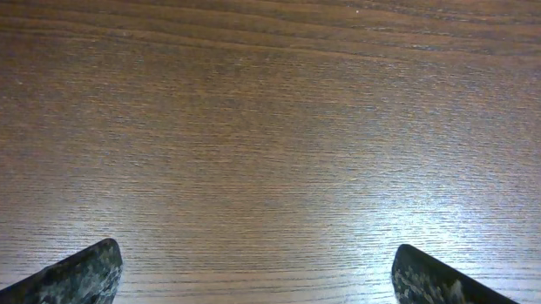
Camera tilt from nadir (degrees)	19°
